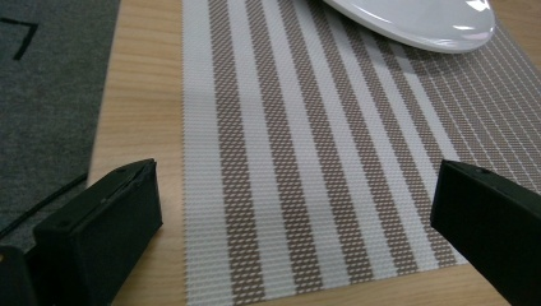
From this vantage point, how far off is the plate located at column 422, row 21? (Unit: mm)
~220 mm
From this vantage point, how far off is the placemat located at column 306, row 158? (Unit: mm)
~131 mm
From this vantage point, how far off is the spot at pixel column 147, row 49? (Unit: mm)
~137 mm
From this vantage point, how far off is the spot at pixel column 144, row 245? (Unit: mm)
~76 mm
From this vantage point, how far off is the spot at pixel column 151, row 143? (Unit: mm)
~115 mm
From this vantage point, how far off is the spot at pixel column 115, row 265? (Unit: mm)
~65 mm
